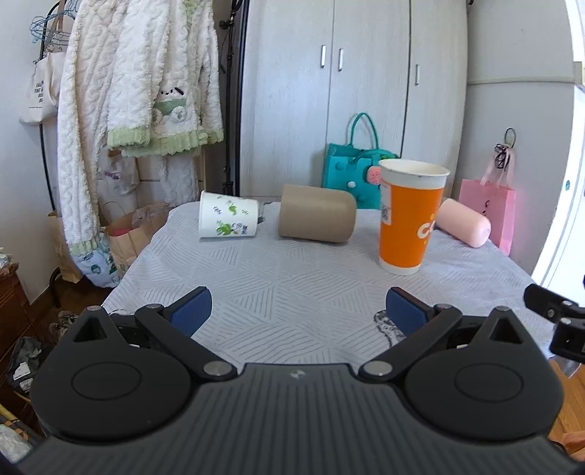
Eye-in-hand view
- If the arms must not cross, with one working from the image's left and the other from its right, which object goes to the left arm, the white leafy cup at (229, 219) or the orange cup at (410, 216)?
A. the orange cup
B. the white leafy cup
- B. the white leafy cup
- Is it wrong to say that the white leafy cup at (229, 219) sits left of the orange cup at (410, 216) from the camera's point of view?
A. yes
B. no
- B. no
